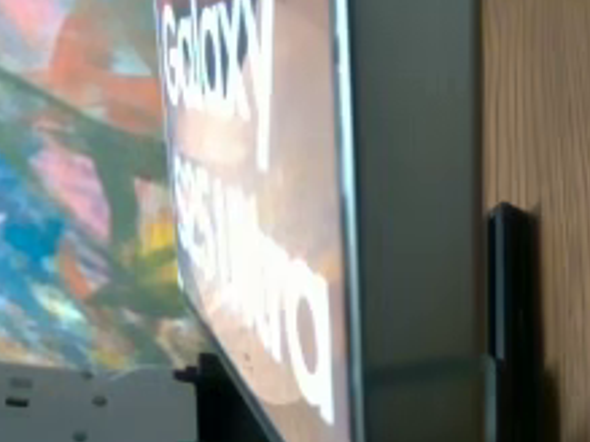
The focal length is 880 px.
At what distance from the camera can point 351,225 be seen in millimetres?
48

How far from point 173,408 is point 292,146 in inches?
11.30

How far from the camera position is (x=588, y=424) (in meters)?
0.398

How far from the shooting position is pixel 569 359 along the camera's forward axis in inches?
16.87

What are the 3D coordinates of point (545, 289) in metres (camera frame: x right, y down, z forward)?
(0.135, 0.037, 0.470)

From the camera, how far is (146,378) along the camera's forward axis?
340mm

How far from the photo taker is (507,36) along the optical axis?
0.635 meters

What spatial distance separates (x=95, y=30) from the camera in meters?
0.978

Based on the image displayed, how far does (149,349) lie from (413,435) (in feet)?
4.898

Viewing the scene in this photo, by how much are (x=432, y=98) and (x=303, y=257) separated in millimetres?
14

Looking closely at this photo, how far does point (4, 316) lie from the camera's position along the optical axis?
1.485 m

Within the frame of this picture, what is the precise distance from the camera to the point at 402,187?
48 millimetres

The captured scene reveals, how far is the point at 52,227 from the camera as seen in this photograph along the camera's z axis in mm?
1273

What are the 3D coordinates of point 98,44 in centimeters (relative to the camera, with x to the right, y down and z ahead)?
(-21.9, -19.6, 99.1)

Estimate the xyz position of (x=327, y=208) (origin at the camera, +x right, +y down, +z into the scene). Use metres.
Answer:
(0.002, -0.001, 0.051)
